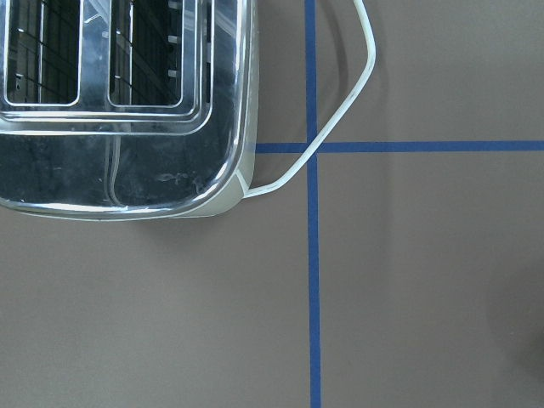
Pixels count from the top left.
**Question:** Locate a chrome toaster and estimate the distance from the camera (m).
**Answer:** (x=120, y=102), 0.21 m

